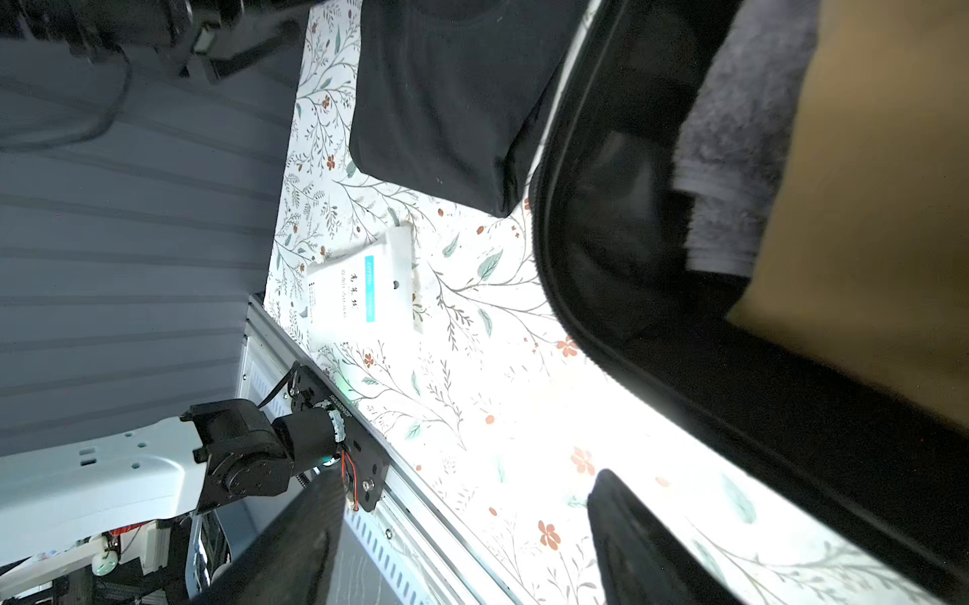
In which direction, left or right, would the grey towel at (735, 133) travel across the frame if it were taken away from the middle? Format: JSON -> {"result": "right"}
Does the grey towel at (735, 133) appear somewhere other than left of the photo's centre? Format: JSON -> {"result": "yes"}
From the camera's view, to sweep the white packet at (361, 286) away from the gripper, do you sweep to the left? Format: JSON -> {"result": "yes"}
